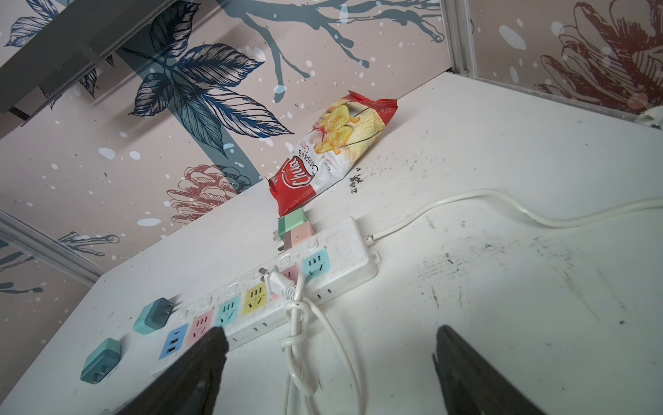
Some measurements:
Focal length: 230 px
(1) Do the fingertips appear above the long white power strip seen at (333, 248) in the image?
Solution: No
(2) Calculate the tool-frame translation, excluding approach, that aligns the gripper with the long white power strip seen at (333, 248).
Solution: Right by 6 mm, down by 80 mm
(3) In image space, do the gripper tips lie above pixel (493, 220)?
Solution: No
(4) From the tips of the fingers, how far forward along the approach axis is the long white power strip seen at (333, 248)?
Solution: 161 mm
